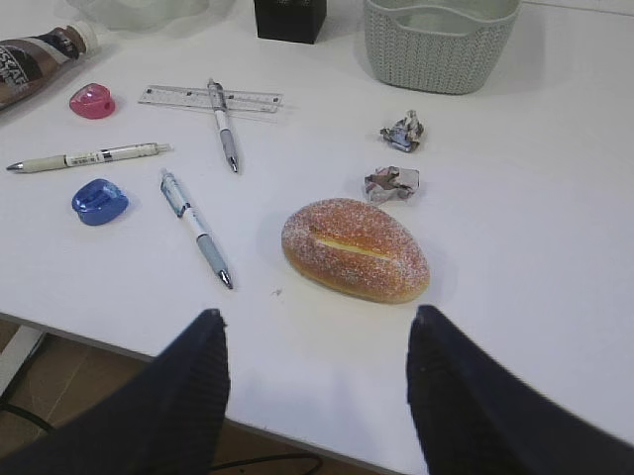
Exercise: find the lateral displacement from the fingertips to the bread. right by 27 mm
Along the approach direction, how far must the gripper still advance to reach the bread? 200 mm
